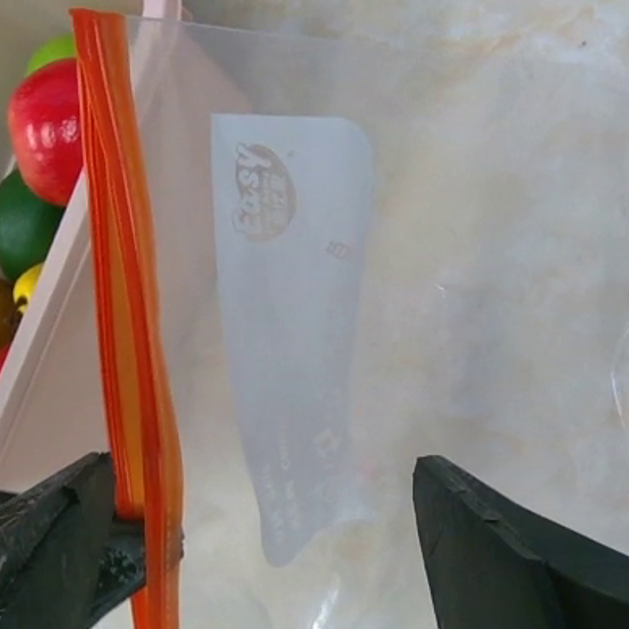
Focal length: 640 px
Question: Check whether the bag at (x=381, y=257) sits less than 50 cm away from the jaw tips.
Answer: yes

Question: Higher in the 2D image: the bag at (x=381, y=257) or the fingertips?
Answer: the bag at (x=381, y=257)

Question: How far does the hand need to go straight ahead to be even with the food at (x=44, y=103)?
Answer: 243 mm

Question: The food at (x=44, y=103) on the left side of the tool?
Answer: yes

